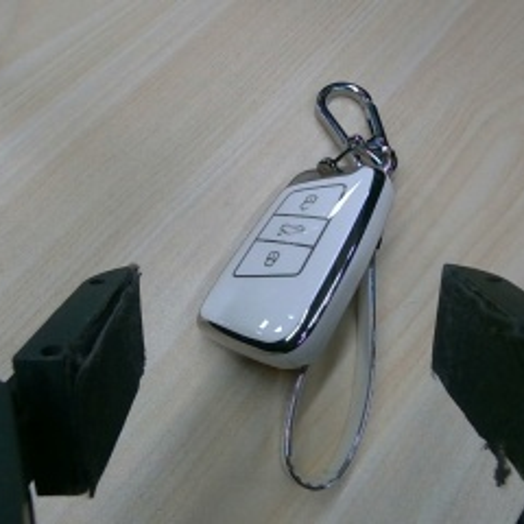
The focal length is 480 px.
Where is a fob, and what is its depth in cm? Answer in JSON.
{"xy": [298, 263], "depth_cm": 13.5}
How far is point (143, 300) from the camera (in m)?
0.154
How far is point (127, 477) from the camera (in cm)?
13.5
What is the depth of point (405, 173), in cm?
17.4
